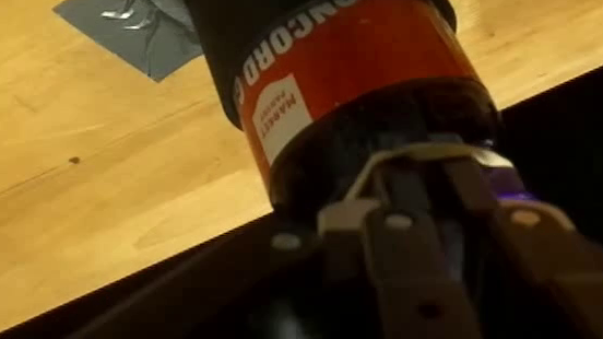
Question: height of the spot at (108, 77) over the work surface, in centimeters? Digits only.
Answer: 0.0

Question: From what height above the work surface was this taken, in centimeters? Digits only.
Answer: 20.1

